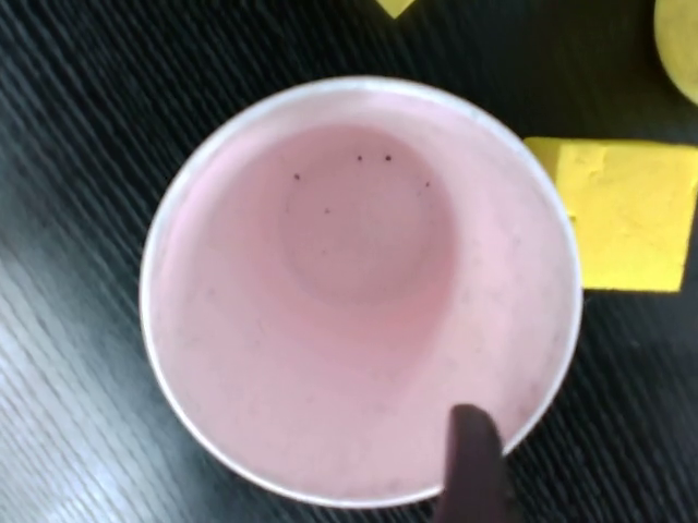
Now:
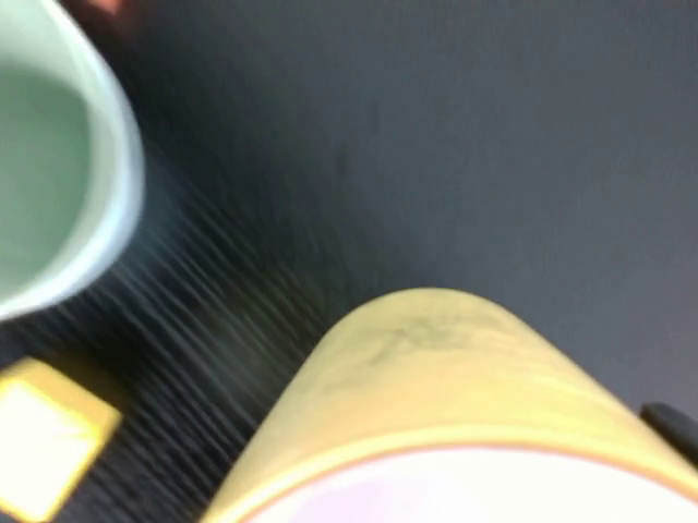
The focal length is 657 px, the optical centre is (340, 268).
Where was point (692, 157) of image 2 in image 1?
out of view
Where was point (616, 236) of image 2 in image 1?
out of view
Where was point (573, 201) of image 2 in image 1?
out of view
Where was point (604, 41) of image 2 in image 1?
out of view
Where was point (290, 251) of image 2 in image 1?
out of view
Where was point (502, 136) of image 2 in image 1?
out of view
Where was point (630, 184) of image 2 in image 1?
out of view
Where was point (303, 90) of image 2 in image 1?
out of view
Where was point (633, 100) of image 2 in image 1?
out of view
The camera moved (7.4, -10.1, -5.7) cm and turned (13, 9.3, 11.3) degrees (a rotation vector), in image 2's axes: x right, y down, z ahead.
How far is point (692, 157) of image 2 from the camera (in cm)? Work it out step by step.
Same point in image 1: out of view, so can't triangulate
Depth by eye ≈ 30.3 cm
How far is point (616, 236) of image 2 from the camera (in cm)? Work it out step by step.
Same point in image 1: out of view, so can't triangulate
Depth by eye ≈ 29.9 cm
